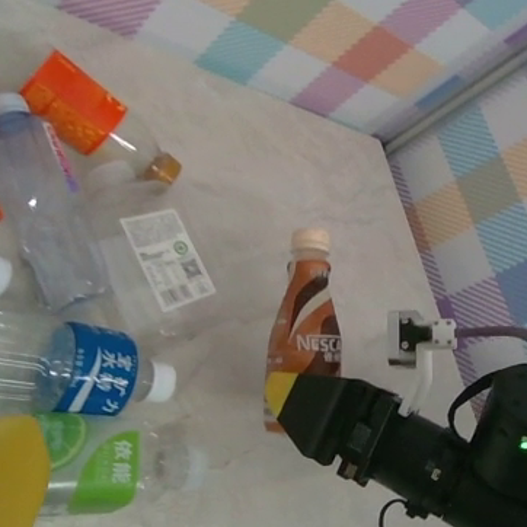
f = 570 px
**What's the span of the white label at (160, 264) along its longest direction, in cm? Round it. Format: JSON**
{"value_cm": 8}

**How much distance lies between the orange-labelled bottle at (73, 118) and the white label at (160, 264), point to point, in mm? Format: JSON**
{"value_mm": 144}

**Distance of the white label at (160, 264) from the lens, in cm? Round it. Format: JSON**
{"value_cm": 47}

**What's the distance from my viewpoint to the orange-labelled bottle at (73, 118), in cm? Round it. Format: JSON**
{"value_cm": 48}

